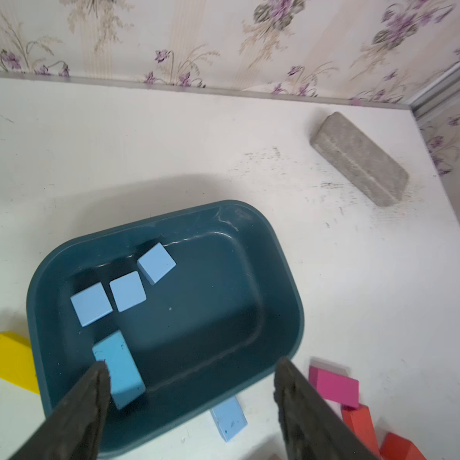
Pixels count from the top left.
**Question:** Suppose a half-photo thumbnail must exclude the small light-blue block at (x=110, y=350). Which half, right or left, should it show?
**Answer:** Right

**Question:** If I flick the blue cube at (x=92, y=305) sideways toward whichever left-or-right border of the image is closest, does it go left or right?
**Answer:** Left

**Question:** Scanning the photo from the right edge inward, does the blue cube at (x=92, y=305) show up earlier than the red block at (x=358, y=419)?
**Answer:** No

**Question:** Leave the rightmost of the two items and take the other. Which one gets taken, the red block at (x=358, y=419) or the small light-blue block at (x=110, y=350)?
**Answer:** The small light-blue block

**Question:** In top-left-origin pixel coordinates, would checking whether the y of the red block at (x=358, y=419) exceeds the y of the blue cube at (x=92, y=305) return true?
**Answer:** Yes

